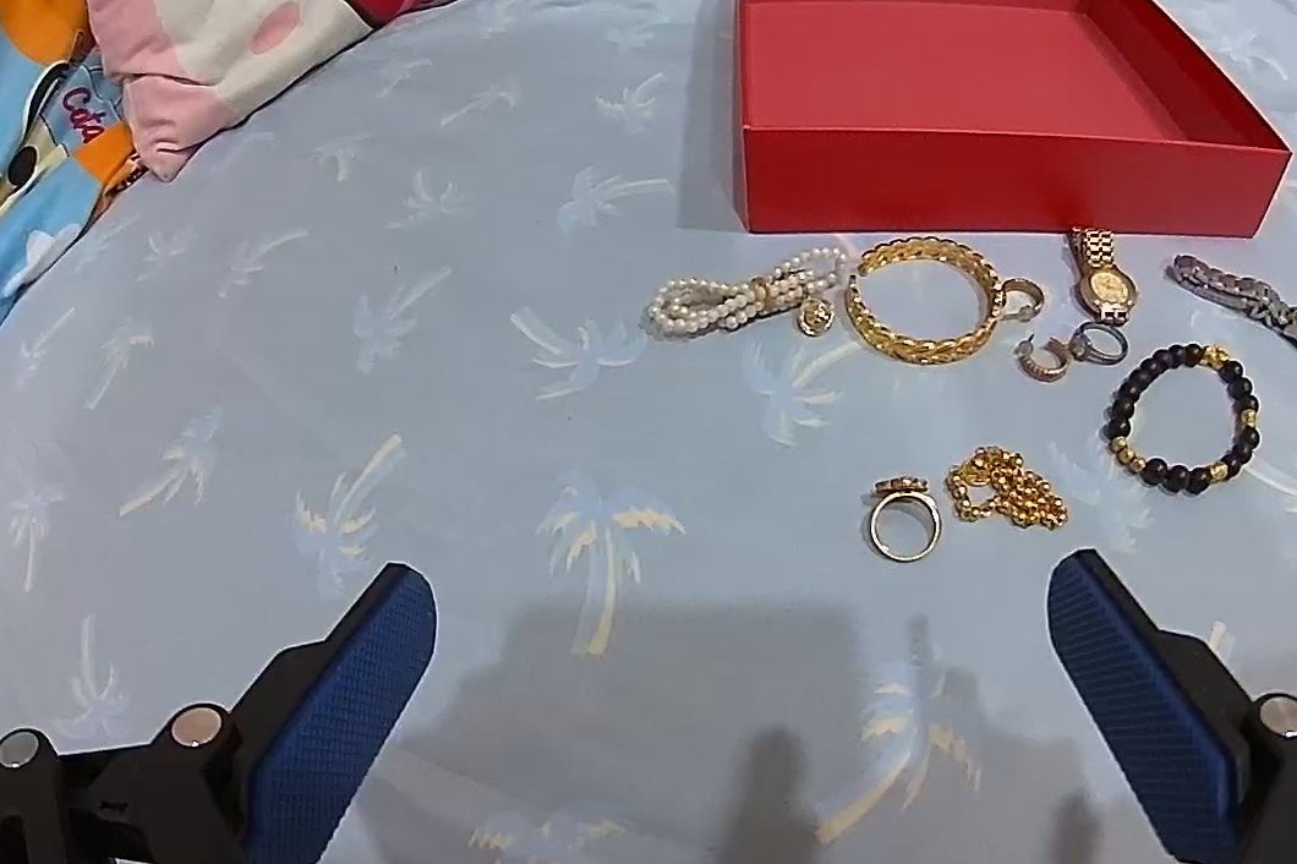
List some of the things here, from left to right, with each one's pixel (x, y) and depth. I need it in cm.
pearl necklace: [680, 307], 26.7 cm
gold bangle: [1018, 300], 26.9 cm
gold wristwatch: [1103, 289], 26.1 cm
black bead bracelet: [1176, 479], 20.6 cm

